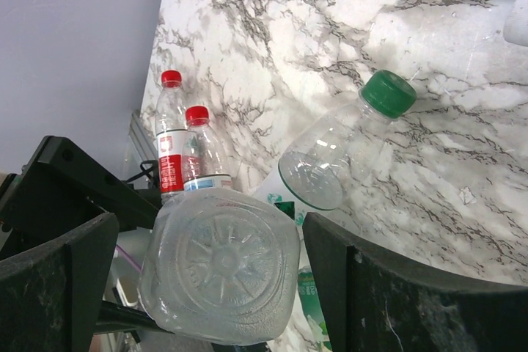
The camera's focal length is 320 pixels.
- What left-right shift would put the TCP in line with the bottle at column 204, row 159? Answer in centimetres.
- 1.7 centimetres to the left.
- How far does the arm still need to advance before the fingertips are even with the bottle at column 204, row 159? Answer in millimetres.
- 227 millimetres.
